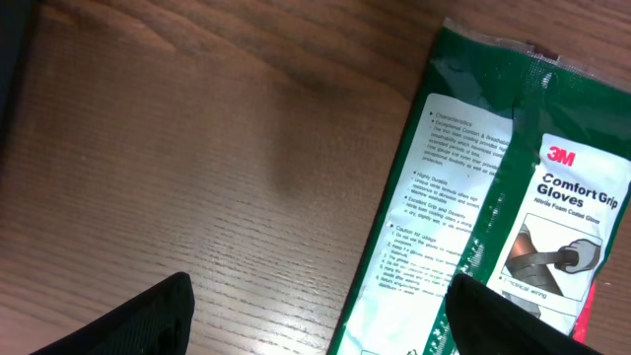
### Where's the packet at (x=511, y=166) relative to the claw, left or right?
right

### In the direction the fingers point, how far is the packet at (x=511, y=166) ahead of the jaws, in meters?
0.092

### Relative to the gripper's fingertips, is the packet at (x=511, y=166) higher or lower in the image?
higher

